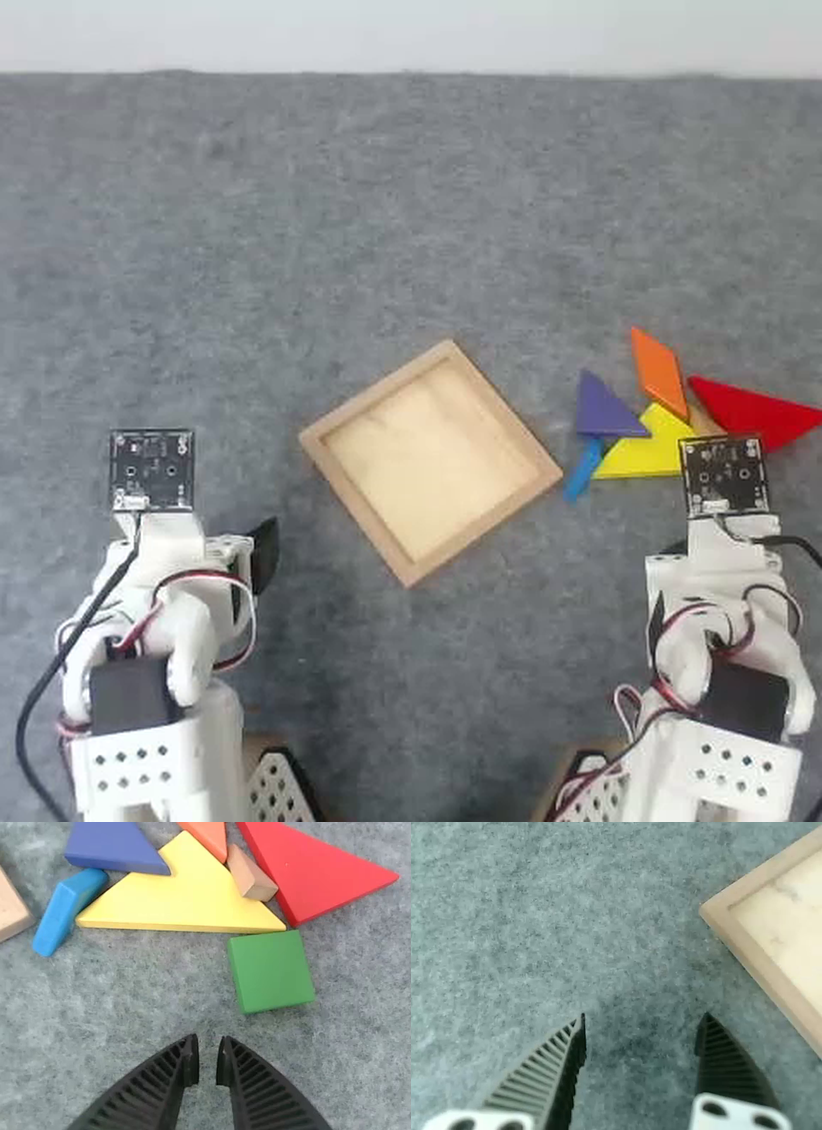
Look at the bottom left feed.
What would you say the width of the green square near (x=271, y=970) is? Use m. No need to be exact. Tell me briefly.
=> The span of the green square near (x=271, y=970) from edge to edge is 0.04 m.
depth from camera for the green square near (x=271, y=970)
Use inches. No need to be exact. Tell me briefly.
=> The distance between the lens and the green square near (x=271, y=970) is 6 in.
